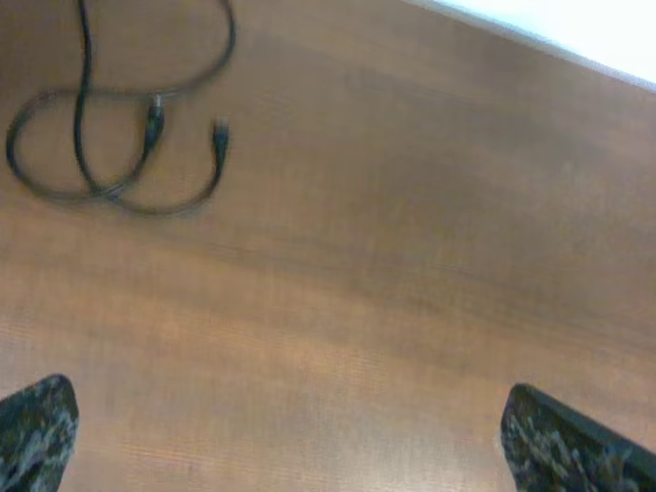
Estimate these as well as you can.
From the camera's viewpoint, the closer of pixel (127,436) and pixel (444,289) is pixel (127,436).
Out of pixel (629,334) and pixel (12,440), the one further from the camera is pixel (629,334).
Relative to the camera, pixel (309,414) sits at a depth of thirty-eight centimetres.
Seen from the camera, pixel (435,189) lies further off than pixel (354,371) by about nine centimetres.
